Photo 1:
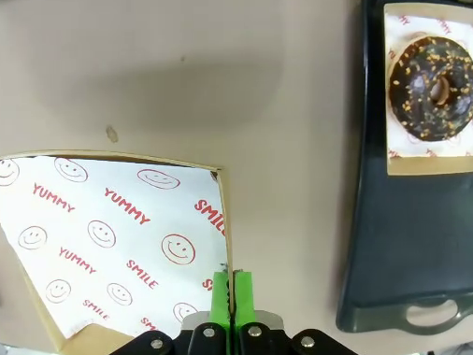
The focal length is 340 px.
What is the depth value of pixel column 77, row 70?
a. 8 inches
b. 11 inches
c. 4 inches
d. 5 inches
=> b
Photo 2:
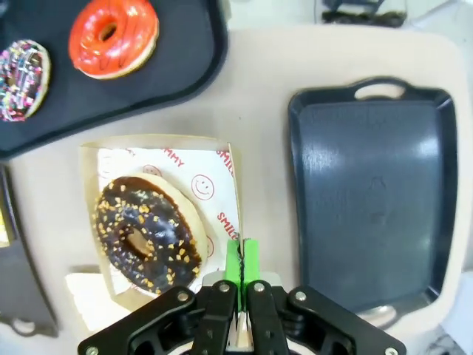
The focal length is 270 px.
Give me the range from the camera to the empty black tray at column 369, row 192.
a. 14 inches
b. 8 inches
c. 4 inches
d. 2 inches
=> a
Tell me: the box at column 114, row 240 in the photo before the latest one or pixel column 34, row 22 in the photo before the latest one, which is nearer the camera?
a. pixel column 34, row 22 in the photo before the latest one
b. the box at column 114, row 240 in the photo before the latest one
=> b
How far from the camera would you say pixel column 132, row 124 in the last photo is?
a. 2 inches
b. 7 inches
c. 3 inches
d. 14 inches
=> d
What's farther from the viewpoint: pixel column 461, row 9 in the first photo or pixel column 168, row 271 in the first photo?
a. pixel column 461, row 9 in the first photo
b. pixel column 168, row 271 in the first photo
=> a
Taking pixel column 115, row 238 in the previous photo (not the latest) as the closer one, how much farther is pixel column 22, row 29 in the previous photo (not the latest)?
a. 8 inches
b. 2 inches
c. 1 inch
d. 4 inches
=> d
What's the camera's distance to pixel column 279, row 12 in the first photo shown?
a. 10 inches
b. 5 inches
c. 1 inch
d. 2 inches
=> a
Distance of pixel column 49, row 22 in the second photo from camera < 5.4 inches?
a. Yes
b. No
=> b
